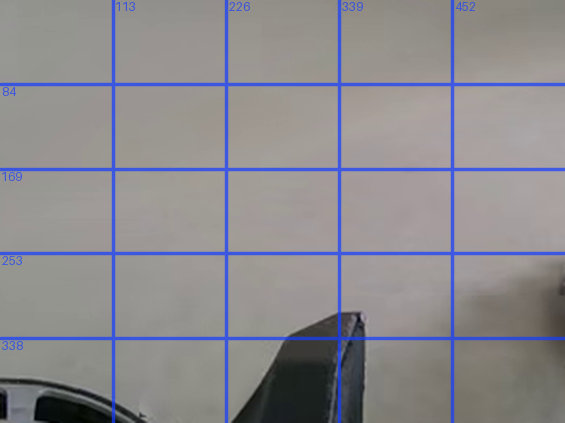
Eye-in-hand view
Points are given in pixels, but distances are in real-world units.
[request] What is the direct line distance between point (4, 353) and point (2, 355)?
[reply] 0.1 centimetres
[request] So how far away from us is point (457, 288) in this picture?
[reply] 26.6 centimetres
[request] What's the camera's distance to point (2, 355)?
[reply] 22.3 centimetres
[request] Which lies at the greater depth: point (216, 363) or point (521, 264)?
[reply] point (521, 264)
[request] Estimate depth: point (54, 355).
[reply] 22.5 centimetres
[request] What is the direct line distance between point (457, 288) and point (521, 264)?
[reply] 3.3 centimetres
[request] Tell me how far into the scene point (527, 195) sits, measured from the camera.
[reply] 31.8 centimetres
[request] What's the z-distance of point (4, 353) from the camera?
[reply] 22.3 centimetres
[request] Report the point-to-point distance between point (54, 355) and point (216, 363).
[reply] 4.6 centimetres
